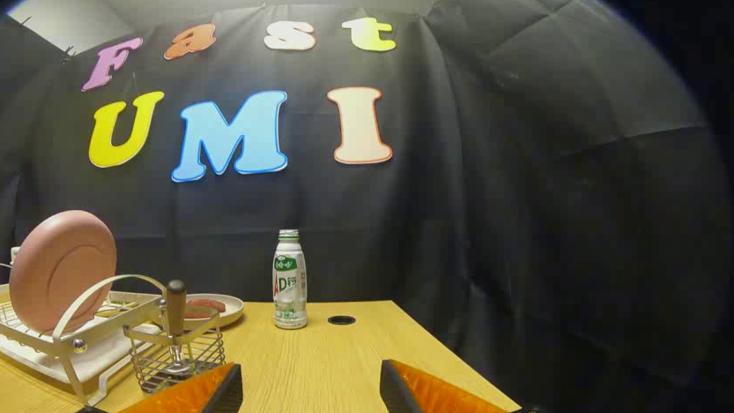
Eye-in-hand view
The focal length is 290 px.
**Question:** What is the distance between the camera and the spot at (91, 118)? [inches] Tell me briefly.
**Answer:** Seen from the camera, the spot at (91, 118) lies at a depth of 24.8 in.

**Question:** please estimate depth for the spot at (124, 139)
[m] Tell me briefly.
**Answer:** From the lens, the spot at (124, 139) is about 0.654 m away.

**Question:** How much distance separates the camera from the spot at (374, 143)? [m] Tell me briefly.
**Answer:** The z-distance from the camera to the spot at (374, 143) is 0.788 m.

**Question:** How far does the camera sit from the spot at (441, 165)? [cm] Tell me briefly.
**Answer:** The spot at (441, 165) sits 82.3 cm from the camera.

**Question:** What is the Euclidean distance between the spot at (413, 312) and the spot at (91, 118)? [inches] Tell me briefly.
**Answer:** The spot at (91, 118) lies at a distance from the spot at (413, 312) of about 51.9 in.

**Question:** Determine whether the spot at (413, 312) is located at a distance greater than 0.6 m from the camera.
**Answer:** yes

